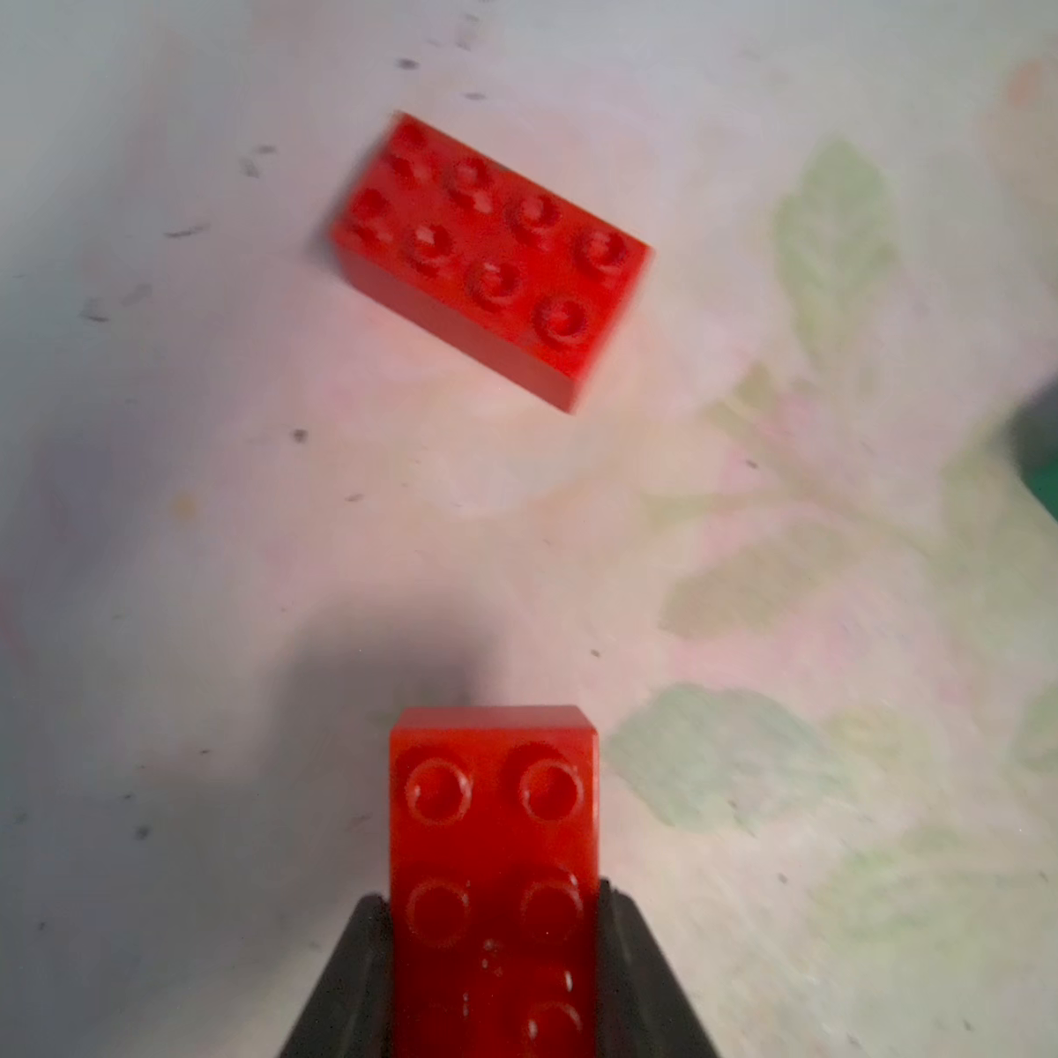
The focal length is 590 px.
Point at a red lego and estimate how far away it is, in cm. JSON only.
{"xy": [462, 244], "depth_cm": 12.5}
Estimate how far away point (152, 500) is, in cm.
14.2
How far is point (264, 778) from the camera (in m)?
0.135
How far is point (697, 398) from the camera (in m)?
0.136
